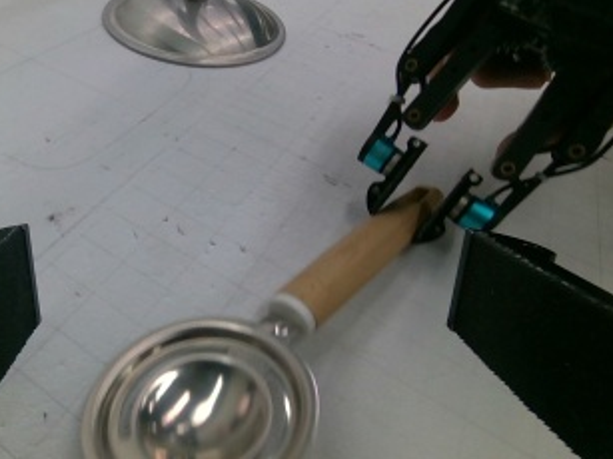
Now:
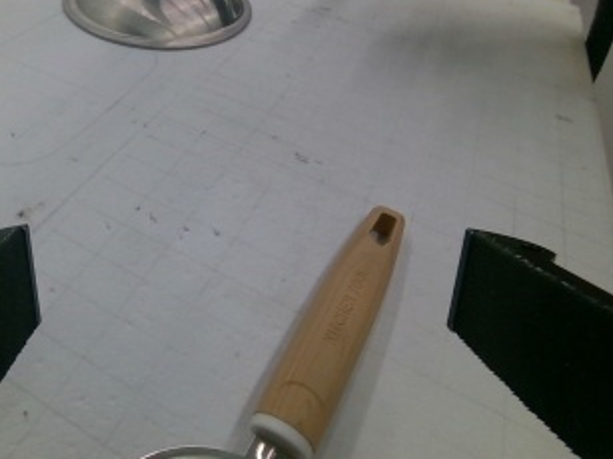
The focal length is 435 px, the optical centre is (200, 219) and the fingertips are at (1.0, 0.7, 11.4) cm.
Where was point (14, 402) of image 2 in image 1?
[35, 403]
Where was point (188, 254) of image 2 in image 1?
[214, 268]
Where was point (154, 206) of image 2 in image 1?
[182, 218]
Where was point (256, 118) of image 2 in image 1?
[286, 138]
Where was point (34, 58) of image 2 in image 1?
[73, 69]
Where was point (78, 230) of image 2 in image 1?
[107, 237]
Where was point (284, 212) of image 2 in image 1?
[311, 232]
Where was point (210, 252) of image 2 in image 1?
[235, 267]
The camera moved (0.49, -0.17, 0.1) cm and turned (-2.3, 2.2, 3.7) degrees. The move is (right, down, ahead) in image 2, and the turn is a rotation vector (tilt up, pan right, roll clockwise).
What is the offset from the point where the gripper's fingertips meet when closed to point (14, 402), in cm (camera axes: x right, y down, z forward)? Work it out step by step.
Match in image 1: (35, 403)
Lens distortion: small
Corrected for the turn = (35, 403) rotated by (2.3, -2.2, -3.7) degrees = (30, 396)
Shift in x = 30 - 14 = 16 px
Pixels from centre = 30 - 200 = -170 px
Depth = (focal length · move right - pixels from centre · move ahead) / shift = (435 · 0.49 - (-170) · 0.1) / 16 = (213.15 - (-17)) / 16 = 230.15 / 16 = 14.4 cm
Right of the camera = (x - centre x) · depth / focal length = (14 - 200) · 14.4 / 435 = -6.2 cm
Down from the camera = (y - centre y) · depth / focal length = (402 - 219) · 14.4 / 435 = 6.1 cm
Offset = (right, down, depth) - fingertips = (-6.2, 6.1, 14.4) - (1.0, 0.7, 11.4) = (-7.2, 5.4, 3.0) cm
Would the fingertips close on that exact spot? no
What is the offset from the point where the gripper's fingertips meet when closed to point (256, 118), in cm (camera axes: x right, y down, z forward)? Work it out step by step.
Match in image 1: (286, 138)
Lens distortion: small
Corrected for the turn = (286, 138) rotated by (2.3, -2.2, -3.7) degrees = (263, 116)
Shift in x = 263 - 256 = 7 px, too small to triangulate
Depth ≈ 26.0 cm
Right of the camera = (x - centre x) · depth / focal length = (256 - 200) · 26.0 / 435 = 3.3 cm
Down from the camera = (y - centre y) · depth / focal length = (118 - 219) · 26.0 / 435 = -6.0 cm
Offset = (right, down, depth) - fingertips = (3.3, -6.0, 26.0) - (1.0, 0.7, 11.4) = (2.3, -6.7, 14.6) cm
Would the fingertips close on that exact spot? no
